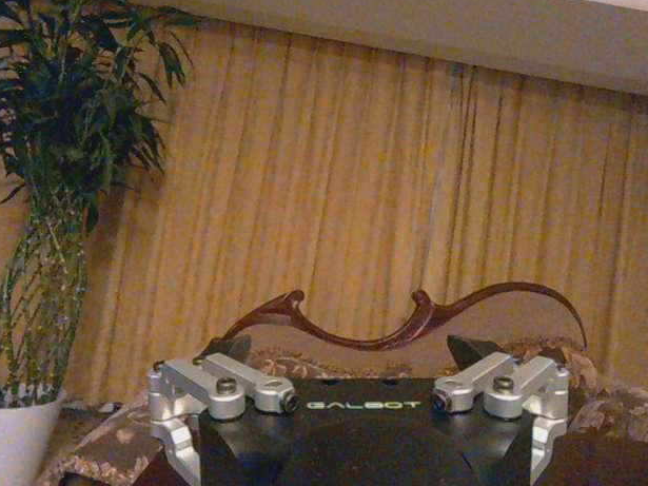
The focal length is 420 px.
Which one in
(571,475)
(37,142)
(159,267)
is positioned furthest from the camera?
(159,267)

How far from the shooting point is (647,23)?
1797 millimetres

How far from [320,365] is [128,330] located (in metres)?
1.271

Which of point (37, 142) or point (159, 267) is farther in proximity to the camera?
point (159, 267)

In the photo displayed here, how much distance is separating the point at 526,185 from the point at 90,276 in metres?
2.580

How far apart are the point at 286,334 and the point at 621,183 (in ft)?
7.412

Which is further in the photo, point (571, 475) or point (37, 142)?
point (37, 142)

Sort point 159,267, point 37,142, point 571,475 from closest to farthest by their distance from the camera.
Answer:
1. point 571,475
2. point 37,142
3. point 159,267

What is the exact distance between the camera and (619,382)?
162.2 centimetres

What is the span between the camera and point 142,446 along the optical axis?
0.901 meters

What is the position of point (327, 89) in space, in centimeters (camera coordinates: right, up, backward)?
(1.8, 90.2, -243.5)

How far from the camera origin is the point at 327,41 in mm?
2455

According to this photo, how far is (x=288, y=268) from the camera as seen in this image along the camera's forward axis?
238.1 cm

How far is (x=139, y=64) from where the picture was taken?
2.310m

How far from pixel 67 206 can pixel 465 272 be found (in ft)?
6.670

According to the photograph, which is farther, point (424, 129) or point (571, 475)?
point (424, 129)

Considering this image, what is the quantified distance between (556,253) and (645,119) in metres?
1.038

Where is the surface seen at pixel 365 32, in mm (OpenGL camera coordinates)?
(223, 1147, -2254)

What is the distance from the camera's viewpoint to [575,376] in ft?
5.081

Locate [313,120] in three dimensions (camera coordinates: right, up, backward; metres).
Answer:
(-0.062, 0.711, -2.419)

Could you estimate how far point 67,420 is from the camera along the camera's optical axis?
2195 mm

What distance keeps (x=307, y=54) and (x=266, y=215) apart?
0.981 meters

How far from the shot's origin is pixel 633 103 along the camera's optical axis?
2564 mm
